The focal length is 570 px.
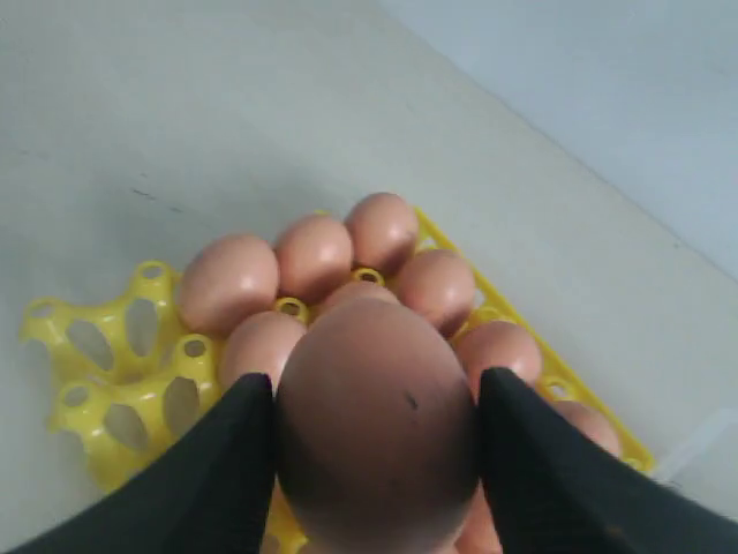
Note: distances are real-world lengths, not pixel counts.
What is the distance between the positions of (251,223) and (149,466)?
0.298 metres

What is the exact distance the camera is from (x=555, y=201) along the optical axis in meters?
0.465

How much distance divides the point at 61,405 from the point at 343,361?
0.169 metres

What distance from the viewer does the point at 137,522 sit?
6.8 cm

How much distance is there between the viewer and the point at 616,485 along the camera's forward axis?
0.245 feet

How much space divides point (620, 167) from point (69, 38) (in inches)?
18.35

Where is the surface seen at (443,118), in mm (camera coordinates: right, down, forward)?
(68, -123, 511)

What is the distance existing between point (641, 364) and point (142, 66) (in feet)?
1.409

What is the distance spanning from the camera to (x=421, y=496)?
98 mm

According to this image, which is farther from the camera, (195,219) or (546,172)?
(546,172)

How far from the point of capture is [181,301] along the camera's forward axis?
0.264 metres

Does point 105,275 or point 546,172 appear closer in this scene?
point 105,275

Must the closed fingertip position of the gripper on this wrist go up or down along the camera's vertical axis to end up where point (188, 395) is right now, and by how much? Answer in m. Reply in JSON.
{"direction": "down", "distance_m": 0.029}

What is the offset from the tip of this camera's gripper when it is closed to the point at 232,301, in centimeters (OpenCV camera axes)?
(-6.3, -1.3, 13.7)

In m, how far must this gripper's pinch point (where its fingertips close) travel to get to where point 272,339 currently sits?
0.120

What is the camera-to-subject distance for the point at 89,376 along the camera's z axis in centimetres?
25.5

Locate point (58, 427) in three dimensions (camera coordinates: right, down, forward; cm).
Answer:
(-12.1, 6.8, 22.5)

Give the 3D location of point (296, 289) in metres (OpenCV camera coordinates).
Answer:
(-0.035, 0.017, 0.280)

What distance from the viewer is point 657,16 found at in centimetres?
41.5

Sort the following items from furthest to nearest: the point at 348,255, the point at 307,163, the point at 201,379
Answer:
the point at 307,163 → the point at 348,255 → the point at 201,379

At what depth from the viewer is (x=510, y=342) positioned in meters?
0.259

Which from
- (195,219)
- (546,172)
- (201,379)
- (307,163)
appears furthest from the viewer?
(546,172)

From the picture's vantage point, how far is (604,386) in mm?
346

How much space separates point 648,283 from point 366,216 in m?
0.244

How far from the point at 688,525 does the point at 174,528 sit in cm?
5.9

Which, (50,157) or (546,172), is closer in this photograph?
(50,157)

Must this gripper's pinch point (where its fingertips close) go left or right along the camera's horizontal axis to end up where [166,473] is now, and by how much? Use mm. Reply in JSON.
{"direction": "left", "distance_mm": 30}
